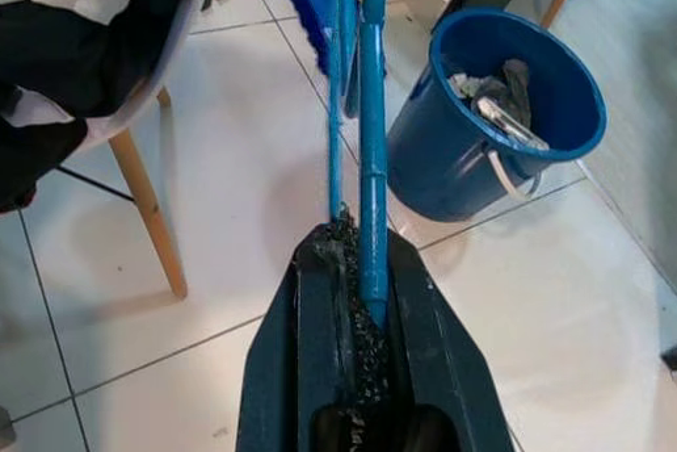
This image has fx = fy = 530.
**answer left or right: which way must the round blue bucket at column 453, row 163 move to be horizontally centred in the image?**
left

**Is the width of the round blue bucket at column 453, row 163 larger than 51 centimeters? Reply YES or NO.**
NO

